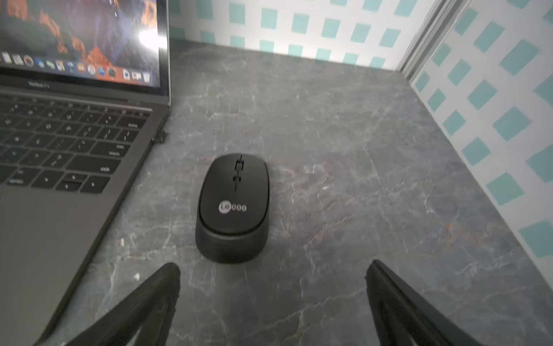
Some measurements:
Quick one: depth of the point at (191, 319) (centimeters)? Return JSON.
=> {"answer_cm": 13.1}
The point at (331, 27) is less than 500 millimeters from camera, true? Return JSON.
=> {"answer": true}
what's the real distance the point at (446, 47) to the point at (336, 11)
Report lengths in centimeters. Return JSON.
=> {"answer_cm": 20.5}
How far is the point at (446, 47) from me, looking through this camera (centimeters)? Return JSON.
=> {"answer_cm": 34.4}
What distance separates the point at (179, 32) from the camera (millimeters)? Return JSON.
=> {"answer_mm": 399}
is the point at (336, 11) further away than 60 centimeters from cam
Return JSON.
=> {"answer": false}
